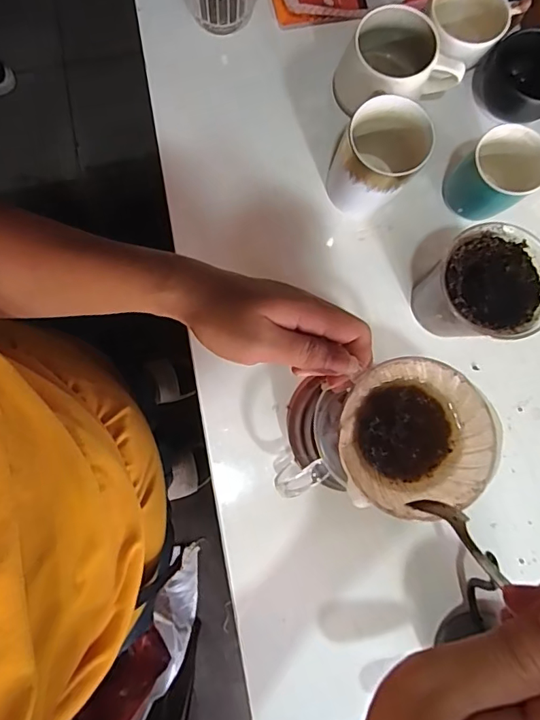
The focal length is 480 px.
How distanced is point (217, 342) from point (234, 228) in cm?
21.7

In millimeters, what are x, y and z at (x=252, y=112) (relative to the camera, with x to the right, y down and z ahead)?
(-20, -267, 486)

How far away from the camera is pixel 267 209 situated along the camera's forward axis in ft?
1.572

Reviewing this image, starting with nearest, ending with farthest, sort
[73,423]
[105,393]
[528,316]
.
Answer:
[73,423] → [528,316] → [105,393]

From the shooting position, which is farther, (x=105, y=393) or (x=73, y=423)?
(x=105, y=393)

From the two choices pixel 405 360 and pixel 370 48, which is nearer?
pixel 405 360

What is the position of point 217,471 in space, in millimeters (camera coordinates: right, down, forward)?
(-52, 99, 463)

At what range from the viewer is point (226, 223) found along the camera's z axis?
483 millimetres

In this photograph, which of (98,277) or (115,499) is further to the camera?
(115,499)

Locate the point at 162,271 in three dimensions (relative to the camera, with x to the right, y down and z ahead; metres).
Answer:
(-0.072, -0.061, 0.309)

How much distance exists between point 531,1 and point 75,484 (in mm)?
582

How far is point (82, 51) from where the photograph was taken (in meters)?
1.403

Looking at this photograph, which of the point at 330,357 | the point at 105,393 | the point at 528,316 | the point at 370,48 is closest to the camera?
the point at 330,357

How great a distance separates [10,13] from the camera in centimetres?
140.7

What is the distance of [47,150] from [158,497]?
1391 millimetres

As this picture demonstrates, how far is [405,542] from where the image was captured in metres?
0.460

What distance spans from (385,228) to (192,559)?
1.122 m

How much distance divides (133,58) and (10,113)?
1.409 ft

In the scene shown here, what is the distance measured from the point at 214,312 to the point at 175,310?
0.110 feet

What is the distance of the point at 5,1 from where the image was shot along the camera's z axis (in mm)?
1391

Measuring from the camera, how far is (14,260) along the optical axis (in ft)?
1.008

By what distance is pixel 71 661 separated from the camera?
1.012ft

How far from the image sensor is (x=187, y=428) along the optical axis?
1.335 meters
